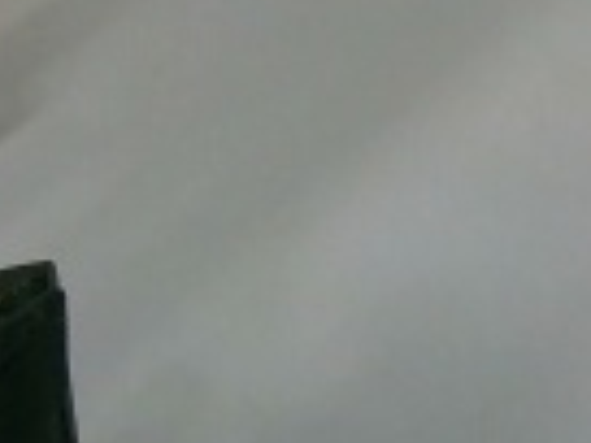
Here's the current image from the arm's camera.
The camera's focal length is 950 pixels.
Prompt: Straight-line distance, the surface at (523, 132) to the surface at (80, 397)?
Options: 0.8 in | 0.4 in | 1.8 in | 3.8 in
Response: 3.8 in

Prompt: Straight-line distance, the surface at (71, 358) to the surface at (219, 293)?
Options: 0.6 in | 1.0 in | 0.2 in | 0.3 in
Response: 1.0 in

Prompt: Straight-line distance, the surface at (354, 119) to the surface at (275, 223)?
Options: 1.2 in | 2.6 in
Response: 1.2 in

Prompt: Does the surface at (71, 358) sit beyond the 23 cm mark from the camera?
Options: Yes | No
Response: No

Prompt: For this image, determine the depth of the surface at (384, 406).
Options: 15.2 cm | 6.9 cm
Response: 15.2 cm

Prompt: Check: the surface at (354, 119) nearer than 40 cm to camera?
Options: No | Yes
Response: Yes

